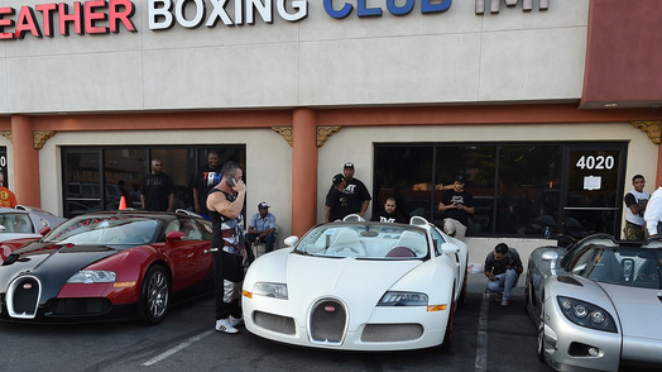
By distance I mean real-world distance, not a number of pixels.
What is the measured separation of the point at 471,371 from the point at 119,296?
3.31 meters

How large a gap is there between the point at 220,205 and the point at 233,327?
1.24 meters

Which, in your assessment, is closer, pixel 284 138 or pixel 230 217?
pixel 230 217

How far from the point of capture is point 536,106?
8.05 metres

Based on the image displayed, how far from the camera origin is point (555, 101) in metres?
7.79

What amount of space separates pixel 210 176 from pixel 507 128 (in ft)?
17.9

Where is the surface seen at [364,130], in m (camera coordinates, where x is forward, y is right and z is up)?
(8.75, 0.63, 1.04)

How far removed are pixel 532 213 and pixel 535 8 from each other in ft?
11.4

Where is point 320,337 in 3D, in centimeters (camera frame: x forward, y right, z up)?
(372, -9, -123)

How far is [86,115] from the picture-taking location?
9.68 metres

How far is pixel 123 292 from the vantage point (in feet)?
14.5

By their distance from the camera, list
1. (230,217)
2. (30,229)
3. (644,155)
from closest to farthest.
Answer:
(230,217) → (30,229) → (644,155)

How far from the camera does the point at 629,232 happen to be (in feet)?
22.9

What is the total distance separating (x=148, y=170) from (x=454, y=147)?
6.40 metres

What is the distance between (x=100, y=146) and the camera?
393 inches

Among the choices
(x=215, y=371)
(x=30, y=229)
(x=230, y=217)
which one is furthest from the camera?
(x=30, y=229)

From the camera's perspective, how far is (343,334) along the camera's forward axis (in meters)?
3.67

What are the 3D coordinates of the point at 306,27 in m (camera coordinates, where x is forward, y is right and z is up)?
(8.25, -0.45, 2.84)

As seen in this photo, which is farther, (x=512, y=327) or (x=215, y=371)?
(x=512, y=327)

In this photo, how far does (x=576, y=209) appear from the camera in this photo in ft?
26.8

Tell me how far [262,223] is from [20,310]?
451cm

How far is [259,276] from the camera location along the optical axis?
13.7ft

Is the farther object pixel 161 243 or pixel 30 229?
pixel 30 229
